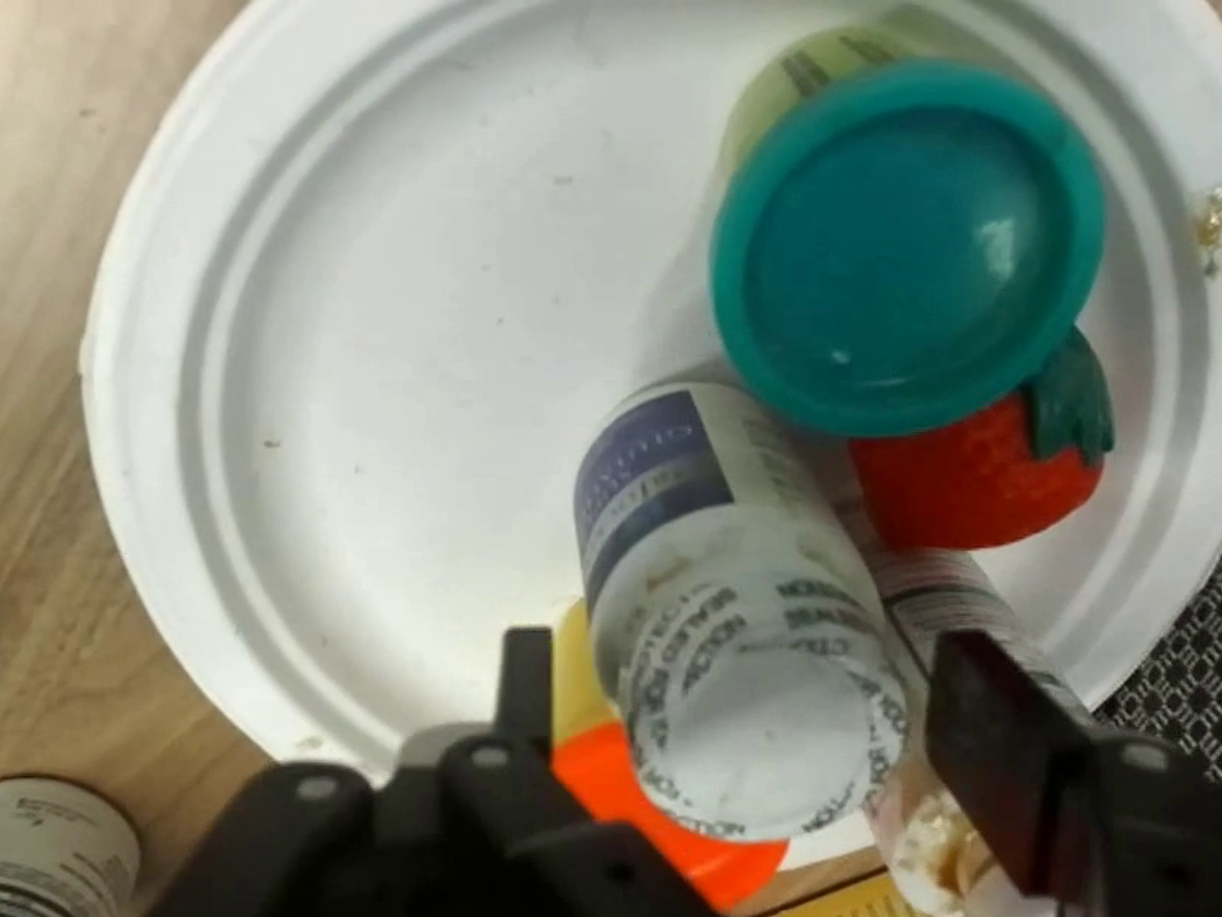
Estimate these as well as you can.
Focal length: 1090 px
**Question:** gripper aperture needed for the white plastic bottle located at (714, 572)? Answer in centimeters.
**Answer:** I'd say 4.3 centimeters.

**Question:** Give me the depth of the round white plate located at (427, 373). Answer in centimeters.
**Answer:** Maybe 21.1 centimeters.

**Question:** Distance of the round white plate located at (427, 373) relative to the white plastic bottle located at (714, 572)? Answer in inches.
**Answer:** Just about 3.3 inches.

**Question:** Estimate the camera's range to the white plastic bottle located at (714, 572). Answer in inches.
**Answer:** Estimated at 6.1 inches.

